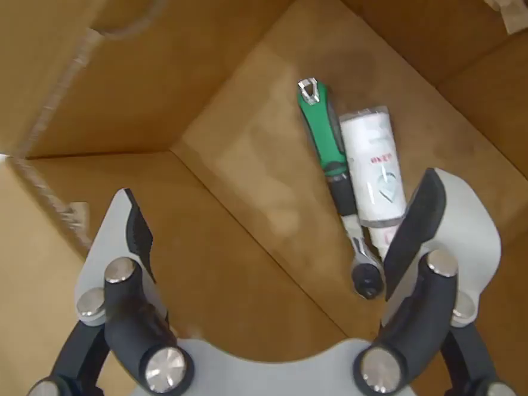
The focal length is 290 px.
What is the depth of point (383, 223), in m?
0.235
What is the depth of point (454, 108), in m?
0.256
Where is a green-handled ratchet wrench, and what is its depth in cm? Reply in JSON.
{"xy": [321, 120], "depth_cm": 25.5}
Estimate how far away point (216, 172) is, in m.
0.303
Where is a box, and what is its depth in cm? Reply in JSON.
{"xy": [122, 19], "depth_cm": 15.7}
